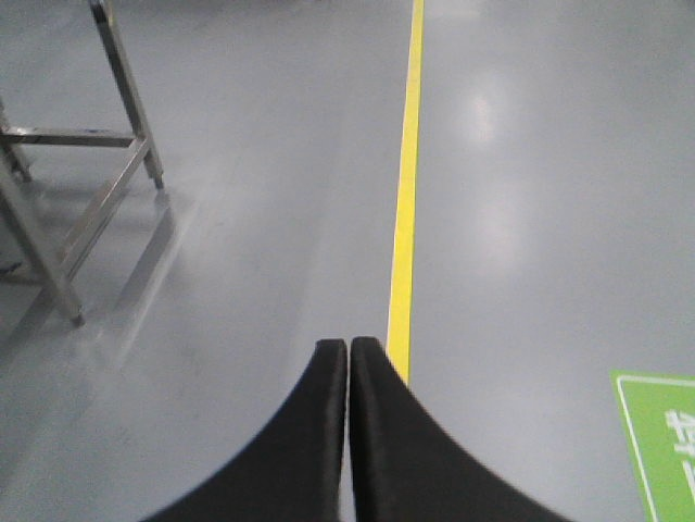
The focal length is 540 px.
> What depth would a depth sensor at the camera report for the spot at (357, 70)?
About 2.40 m from the camera.
> What distance is the spot at (589, 76) from the camera at?
Estimated at 2.34 m.
> What is the distance between the camera and the spot at (502, 51)?
About 2.53 m.
> Estimate depth: the spot at (243, 369).
I'd say 1.29 m.
